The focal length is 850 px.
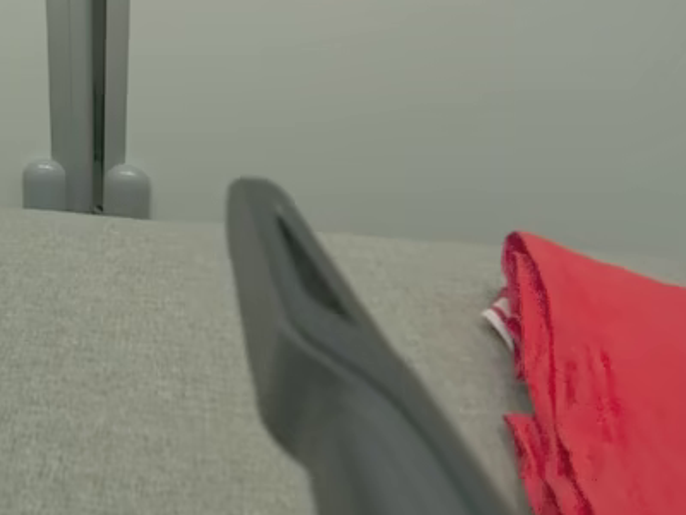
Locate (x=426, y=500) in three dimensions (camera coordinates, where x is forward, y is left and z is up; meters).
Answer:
(0.074, -0.006, -0.019)

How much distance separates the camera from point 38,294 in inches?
13.00

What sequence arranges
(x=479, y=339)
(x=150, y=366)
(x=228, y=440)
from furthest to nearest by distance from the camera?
(x=479, y=339) > (x=150, y=366) > (x=228, y=440)

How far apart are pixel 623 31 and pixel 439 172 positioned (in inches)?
6.28

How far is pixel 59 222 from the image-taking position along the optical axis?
1.315 feet

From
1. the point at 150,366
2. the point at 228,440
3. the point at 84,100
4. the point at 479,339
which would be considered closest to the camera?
the point at 228,440

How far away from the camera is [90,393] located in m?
0.284

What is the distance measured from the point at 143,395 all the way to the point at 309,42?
410 mm

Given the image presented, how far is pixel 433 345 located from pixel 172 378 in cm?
10.4

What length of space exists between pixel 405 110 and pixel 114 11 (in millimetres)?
236

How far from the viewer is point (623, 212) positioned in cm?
74.1

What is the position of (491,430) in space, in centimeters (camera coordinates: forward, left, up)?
(31.3, -4.6, -5.6)

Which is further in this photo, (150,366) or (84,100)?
(84,100)

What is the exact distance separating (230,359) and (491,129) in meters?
0.428

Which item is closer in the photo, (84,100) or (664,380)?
(664,380)

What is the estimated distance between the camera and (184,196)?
70.3 cm

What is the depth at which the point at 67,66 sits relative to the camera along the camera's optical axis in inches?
24.78

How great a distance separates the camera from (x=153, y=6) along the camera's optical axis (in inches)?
24.00

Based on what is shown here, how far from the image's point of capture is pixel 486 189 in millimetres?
722

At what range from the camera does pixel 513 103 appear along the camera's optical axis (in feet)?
2.240

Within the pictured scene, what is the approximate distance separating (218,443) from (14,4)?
1.495 feet

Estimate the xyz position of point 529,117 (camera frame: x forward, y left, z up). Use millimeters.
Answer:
(690, -134, 107)
